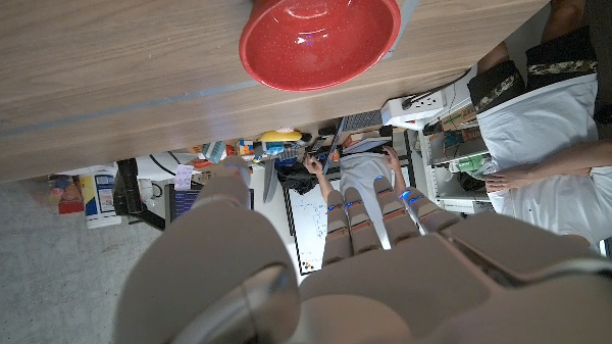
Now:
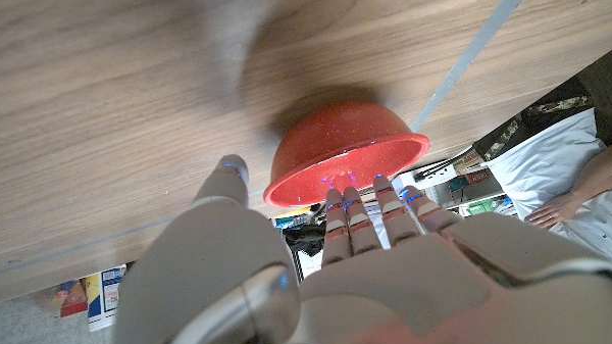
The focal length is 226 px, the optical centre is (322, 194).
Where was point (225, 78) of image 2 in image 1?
out of view
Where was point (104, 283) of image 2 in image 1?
[98, 186]
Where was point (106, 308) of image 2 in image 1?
[102, 210]
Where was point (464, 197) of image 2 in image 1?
[457, 154]
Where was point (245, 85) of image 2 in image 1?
out of view
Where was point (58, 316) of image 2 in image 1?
[57, 213]
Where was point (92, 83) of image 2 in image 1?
out of view
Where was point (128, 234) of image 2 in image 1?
[115, 113]
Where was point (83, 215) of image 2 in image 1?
[68, 68]
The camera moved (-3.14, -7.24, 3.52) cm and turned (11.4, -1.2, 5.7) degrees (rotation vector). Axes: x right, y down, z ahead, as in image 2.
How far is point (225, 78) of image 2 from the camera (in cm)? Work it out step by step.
Match in image 1: out of view, so can't triangulate
Depth ≈ 13.6 cm
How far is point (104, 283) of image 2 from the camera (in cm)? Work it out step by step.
Match in image 1: (98, 186)
Lens distortion: small, but non-square pixels can throw off triangulation
Depth ≈ 87.2 cm
